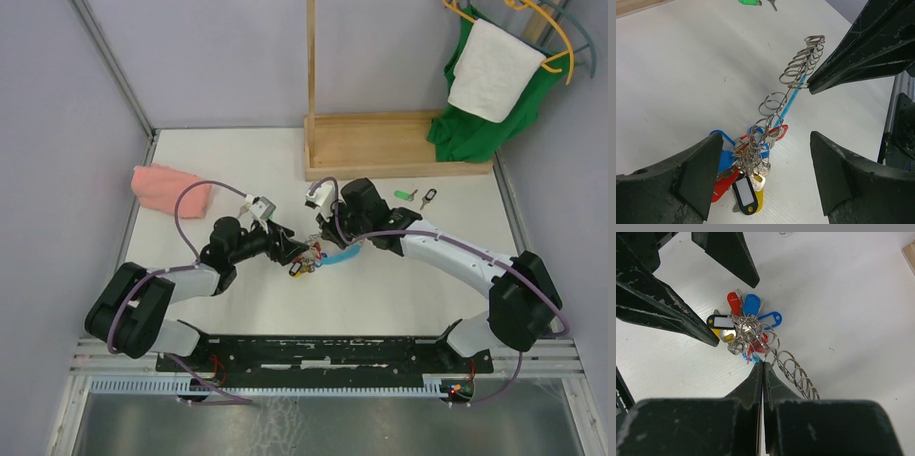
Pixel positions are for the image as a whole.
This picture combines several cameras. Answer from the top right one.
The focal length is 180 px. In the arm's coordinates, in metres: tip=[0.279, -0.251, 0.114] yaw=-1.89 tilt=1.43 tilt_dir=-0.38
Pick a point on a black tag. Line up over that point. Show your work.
Black tag: pixel (744, 196)
Spot straight below the gripper: (744, 156)
Error right in the image ≈ 0.013 m
Error up in the image ≈ -0.036 m
Image right, in the arm's axes = (cos(yaw), sin(yaw)) = (cos(-1.89), sin(-1.89)) = (-0.314, -0.949)
Image up, in the arm's axes = (-sin(yaw), cos(yaw)) = (0.949, -0.314)
Move = error right · image right + error up · image up = 0.013 · (-0.314, -0.949) + (-0.036) · (0.949, -0.314) = (-0.038, -0.001) m
New position = tip + move = (0.279, -0.251) + (-0.038, -0.001) = (0.241, -0.252) m
Distance to move = √((-0.038)² + (-0.001)²) = 0.038 m
Lined up before the move (within 0.02 m)? 0.038 ≥ 0.02, so no
